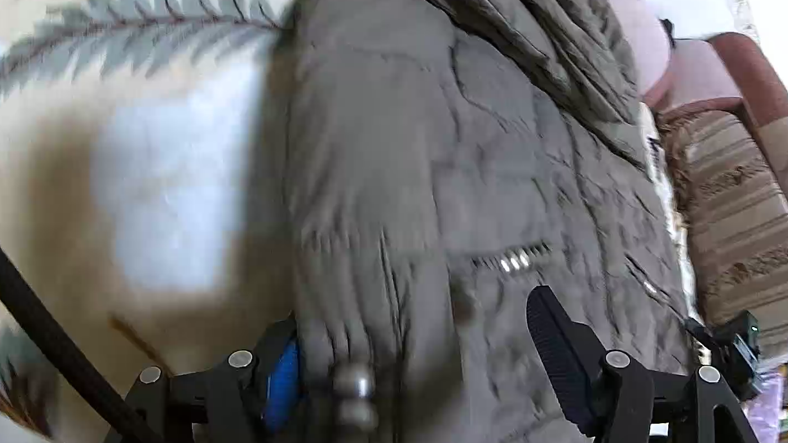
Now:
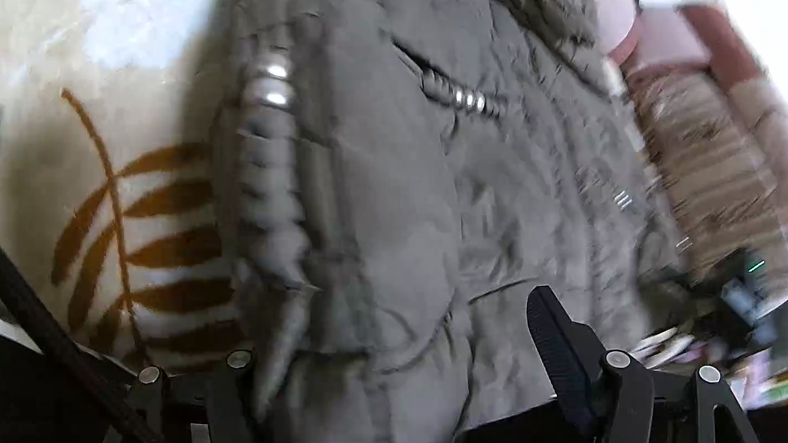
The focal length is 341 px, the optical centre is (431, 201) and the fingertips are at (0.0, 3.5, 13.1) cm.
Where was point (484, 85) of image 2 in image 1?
[528, 236]
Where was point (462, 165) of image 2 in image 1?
[504, 334]
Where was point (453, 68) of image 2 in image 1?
[500, 239]
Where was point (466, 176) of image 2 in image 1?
[506, 346]
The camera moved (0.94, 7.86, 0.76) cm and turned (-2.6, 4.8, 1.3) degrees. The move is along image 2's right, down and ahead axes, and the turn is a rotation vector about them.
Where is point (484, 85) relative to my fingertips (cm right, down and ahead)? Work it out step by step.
Match in image 1: (528, 236)
Lens distortion: small
With the camera's turn undone = (528, 236) rotated by (2.6, -4.8, -1.3) degrees = (498, 218)
Parallax in y = 218 - 85 = 133 px
Pixels from centre = 218 - 201 = 17 px
Depth = (focal length * move down - pixels from centre * move ahead) / parallax = (341 * 7.86 - 17 * 0.76) / 133 = (2680.26 - 12.92) / 133 = 2667.34 / 133 = 20.1 cm
Right of the camera: about 3.3 cm
Down from the camera: about -7.2 cm
Offset = (right, down, depth) - fingertips = (3.3, -7.2, 20.1) - (0.0, 3.5, 13.1) = (3.3, -10.7, 7.0) cm
Is that point where the fingertips would close? no
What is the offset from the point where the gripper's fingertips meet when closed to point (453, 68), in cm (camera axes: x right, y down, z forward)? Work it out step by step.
Match in image 1: (500, 239)
Lens distortion: small
With the camera's turn undone = (500, 239) rotated by (2.6, -4.8, -1.3) degrees = (471, 222)
Parallax in y = 222 - 68 = 154 px
Pixels from centre = 222 - 201 = 21 px
Depth = (focal length * move down - pixels from centre * move ahead) / parallax = (341 * 7.86 - 21 * 0.76) / 154 = (2680.26 - 15.96) / 154 = 2664.3 / 154 = 17.3 cm
Right of the camera: about 1.2 cm
Down from the camera: about -7.2 cm
Offset = (right, down, depth) - fingertips = (1.2, -7.2, 17.3) - (0.0, 3.5, 13.1) = (1.2, -10.7, 4.2) cm
Is that point where the fingertips would close? no
